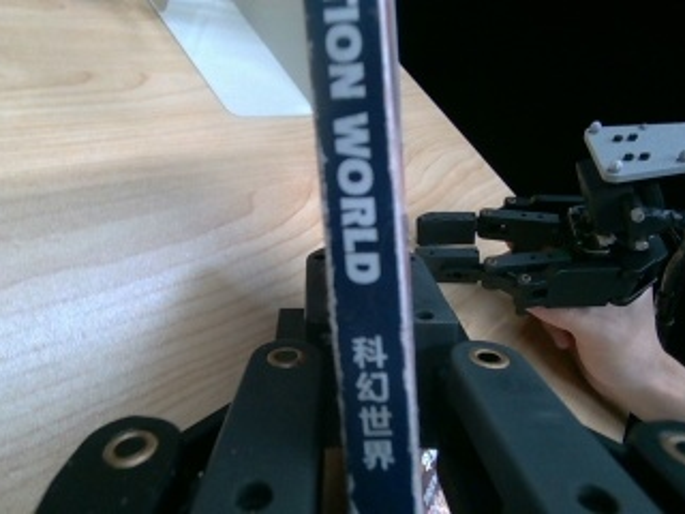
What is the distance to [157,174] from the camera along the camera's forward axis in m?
0.23

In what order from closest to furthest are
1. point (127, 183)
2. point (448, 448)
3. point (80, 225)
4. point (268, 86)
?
point (448, 448), point (80, 225), point (127, 183), point (268, 86)

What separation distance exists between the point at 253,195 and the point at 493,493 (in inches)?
8.75

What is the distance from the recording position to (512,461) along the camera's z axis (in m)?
0.05

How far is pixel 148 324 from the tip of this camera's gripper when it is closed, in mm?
109

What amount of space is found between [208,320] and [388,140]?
169 millimetres

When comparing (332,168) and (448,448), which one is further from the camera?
(448,448)

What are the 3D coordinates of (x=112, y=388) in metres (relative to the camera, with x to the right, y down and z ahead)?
(-0.082, 0.047, 0.160)

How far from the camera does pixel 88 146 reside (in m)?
0.21

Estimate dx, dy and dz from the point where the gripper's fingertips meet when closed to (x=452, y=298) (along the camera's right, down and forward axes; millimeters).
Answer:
(71, 22, 207)

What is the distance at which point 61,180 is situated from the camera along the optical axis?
7.63 inches

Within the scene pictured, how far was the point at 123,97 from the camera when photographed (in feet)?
0.80

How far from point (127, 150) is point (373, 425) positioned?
0.22 metres

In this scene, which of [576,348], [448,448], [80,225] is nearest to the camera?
[448,448]

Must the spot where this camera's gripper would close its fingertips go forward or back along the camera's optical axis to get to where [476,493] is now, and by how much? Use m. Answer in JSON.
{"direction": "back", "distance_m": 0.047}

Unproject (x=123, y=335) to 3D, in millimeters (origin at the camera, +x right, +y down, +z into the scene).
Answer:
(-85, 30, 173)

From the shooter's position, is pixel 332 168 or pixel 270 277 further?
pixel 270 277

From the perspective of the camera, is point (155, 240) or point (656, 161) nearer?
point (155, 240)

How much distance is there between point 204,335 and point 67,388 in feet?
0.18

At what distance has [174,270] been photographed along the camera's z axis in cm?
20.3

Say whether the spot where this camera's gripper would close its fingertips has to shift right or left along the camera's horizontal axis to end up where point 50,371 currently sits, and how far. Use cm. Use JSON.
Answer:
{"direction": "left", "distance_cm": 10.4}

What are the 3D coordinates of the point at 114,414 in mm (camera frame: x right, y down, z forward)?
(-80, 55, 156)

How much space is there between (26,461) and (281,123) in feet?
0.82

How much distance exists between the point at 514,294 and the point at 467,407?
0.738 ft

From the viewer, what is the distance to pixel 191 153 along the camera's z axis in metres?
0.25

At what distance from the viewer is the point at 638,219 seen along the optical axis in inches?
9.95

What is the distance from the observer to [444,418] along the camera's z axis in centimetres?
7.7
